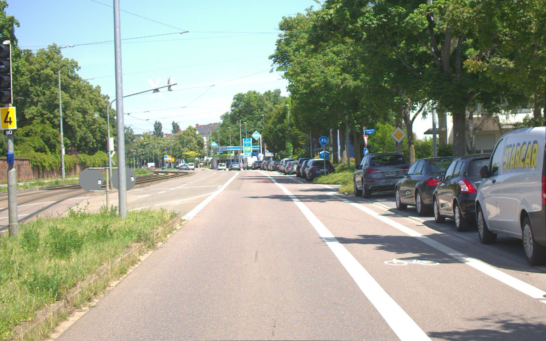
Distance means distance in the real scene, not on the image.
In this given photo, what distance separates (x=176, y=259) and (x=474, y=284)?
186 inches

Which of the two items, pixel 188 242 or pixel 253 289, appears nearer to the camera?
pixel 253 289

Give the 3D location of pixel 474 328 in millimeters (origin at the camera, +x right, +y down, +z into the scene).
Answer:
(1796, 1416, 8620)

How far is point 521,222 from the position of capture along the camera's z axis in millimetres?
14100

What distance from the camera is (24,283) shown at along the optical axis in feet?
33.0

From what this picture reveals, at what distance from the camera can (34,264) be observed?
1160 cm

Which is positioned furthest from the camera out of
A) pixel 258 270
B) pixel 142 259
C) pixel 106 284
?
pixel 142 259

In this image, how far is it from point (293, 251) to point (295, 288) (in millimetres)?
4398

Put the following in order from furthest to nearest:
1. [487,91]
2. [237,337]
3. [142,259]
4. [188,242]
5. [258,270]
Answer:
[487,91]
[188,242]
[142,259]
[258,270]
[237,337]

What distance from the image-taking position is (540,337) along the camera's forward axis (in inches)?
323

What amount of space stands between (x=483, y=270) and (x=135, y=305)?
5.14 metres

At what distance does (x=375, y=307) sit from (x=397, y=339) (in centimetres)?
165

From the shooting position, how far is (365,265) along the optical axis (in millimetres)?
13541

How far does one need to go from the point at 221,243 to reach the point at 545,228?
634 cm

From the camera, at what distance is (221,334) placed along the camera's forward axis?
328 inches

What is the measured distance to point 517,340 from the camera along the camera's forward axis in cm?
798

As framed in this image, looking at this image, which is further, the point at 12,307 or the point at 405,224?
the point at 405,224

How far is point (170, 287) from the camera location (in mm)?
11318

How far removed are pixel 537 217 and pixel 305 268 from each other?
130 inches

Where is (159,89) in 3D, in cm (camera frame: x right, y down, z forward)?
(-640, -444, 5592)

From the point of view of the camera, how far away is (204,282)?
38.2ft

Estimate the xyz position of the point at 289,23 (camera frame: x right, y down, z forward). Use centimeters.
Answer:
(138, -1096, 7489)

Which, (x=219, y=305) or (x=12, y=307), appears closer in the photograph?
(x=12, y=307)
